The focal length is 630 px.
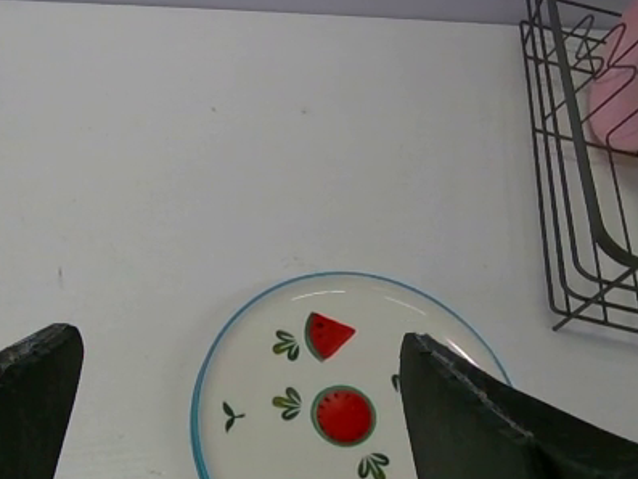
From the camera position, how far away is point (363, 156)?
55.4 cm

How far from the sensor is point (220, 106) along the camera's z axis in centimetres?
55.5

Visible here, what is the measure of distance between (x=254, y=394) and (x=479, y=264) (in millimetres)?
219

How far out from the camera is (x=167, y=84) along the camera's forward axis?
0.559m

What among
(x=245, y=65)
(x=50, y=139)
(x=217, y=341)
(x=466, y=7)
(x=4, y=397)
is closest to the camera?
(x=4, y=397)

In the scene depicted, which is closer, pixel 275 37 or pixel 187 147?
pixel 187 147

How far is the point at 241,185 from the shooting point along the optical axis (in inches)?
19.93

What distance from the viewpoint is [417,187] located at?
1.787 ft

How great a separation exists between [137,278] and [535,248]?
320 millimetres

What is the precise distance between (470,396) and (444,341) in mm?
344

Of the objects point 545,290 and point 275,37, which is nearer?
point 545,290

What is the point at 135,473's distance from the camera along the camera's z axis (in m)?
0.357

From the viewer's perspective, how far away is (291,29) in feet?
2.103

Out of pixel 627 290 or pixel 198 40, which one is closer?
pixel 627 290

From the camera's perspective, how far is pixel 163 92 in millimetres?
552

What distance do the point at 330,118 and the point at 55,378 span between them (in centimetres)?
47.2

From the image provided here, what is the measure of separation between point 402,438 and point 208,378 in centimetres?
12.7

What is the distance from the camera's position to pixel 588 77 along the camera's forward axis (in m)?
0.674

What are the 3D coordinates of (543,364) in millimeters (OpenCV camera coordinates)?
(162, 90, 466)

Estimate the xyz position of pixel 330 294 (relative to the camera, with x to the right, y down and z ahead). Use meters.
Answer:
(0.007, 0.039, 0.441)

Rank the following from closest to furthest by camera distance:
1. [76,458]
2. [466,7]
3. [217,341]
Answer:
[76,458], [217,341], [466,7]

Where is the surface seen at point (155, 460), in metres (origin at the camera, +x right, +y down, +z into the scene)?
(-0.098, 0.132, 0.364)

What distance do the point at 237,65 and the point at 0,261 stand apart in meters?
0.285
